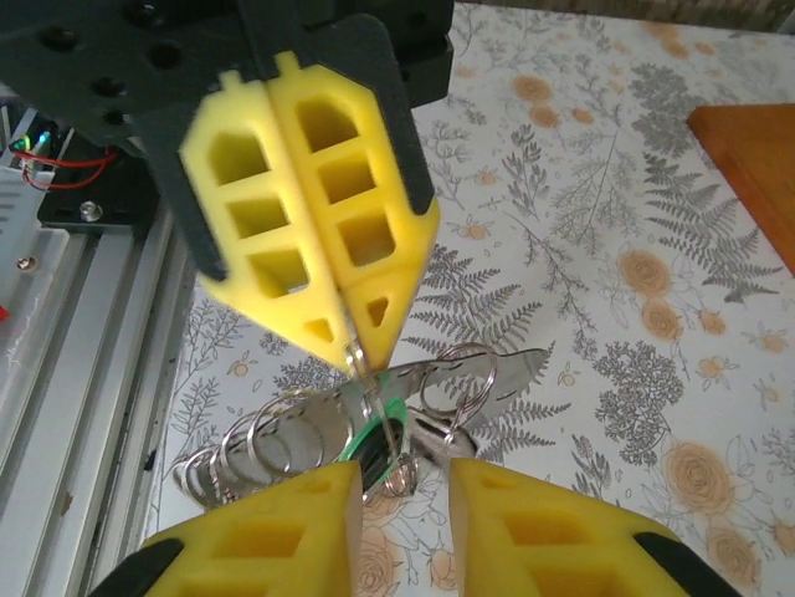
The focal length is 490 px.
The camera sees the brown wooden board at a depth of 0.428m.
